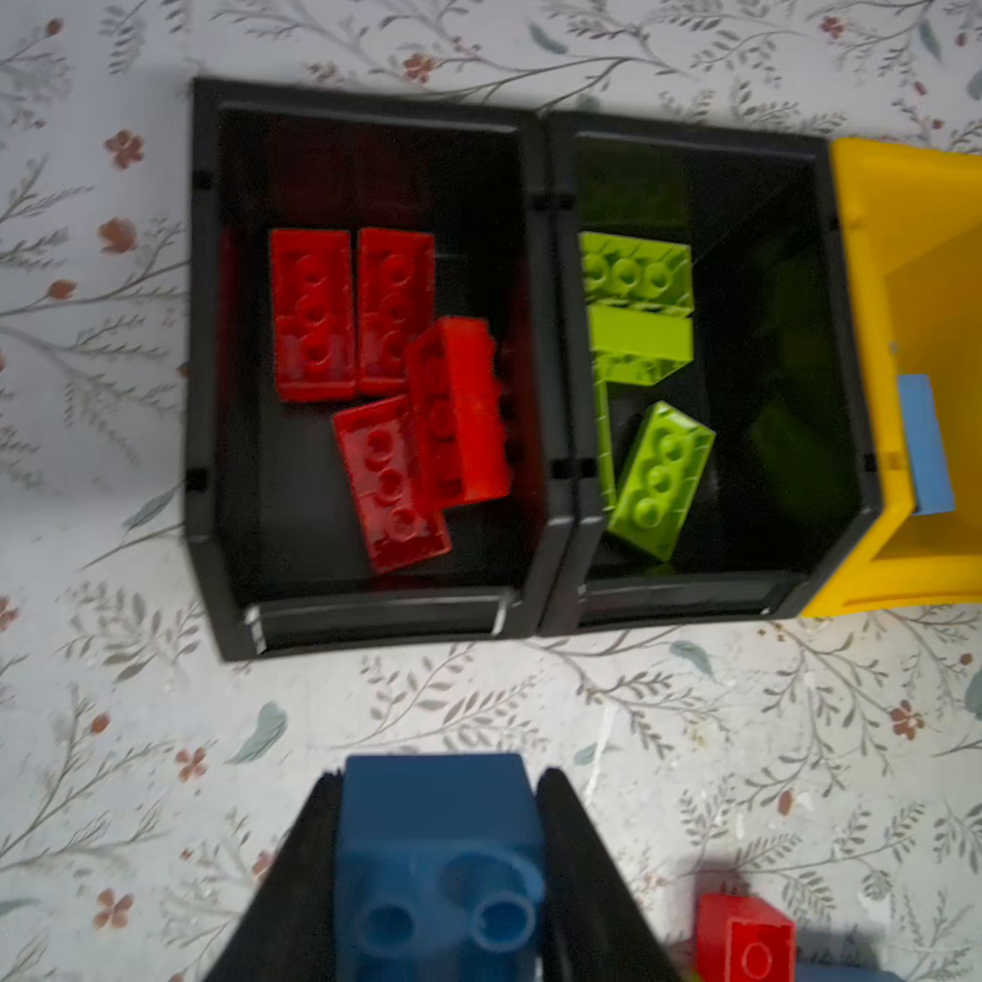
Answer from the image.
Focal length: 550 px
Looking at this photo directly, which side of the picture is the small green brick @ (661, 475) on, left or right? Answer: right
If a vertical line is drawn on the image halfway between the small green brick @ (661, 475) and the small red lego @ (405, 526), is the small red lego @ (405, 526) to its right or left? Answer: left
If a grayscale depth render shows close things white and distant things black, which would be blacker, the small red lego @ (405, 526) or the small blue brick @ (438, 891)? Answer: the small red lego
